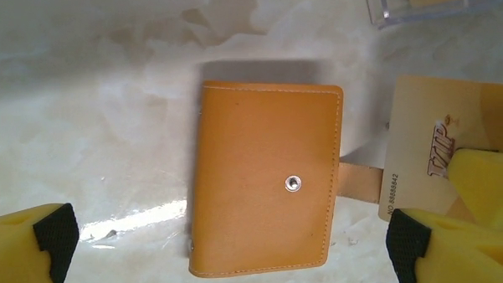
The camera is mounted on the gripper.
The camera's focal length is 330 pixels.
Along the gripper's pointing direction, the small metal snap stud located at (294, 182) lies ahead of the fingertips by 68 millimetres.
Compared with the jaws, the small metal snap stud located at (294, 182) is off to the right.
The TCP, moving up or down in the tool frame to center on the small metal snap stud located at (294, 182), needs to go 42 millimetres down.
